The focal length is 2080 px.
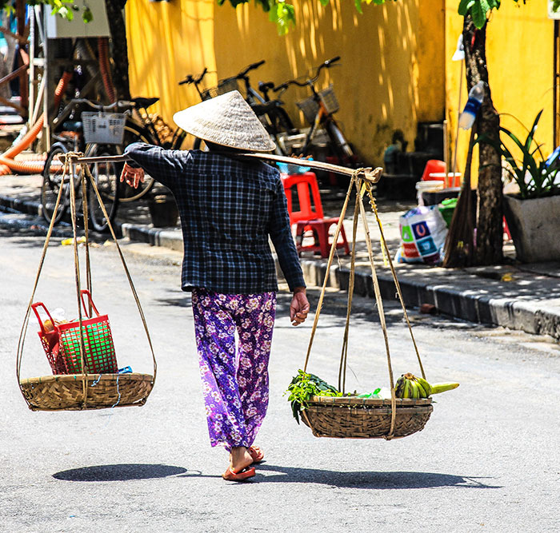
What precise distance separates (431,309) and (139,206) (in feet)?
45.9

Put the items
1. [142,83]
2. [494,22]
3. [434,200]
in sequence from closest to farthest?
[434,200], [494,22], [142,83]

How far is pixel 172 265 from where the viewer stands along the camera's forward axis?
22.6 meters

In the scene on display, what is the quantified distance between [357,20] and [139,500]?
23.8 metres

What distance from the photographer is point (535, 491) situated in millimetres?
8445

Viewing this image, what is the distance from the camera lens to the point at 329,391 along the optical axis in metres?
8.75

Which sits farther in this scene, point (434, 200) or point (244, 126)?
point (434, 200)

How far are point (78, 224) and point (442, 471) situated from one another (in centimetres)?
1820

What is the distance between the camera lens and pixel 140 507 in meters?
8.10

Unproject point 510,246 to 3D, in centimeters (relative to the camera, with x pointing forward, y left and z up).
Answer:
(2120, -234, 20)

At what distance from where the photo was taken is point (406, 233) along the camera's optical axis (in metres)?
20.0

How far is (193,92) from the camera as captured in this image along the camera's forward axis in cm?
3956

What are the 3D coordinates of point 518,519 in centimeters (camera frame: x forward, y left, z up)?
(780, -89, -95)

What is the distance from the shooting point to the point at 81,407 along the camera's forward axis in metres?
9.10

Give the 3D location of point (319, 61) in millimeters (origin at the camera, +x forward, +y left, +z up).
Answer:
(33937, -645, 3334)

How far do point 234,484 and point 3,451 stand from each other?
4.74 ft

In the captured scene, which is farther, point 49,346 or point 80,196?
point 80,196

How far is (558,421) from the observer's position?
1073 cm

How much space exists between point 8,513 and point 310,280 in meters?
12.4

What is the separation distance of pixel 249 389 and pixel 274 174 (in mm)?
933

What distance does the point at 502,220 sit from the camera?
19234 millimetres

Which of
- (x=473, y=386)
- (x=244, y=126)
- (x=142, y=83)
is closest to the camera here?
(x=244, y=126)

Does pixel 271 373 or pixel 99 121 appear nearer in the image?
pixel 271 373
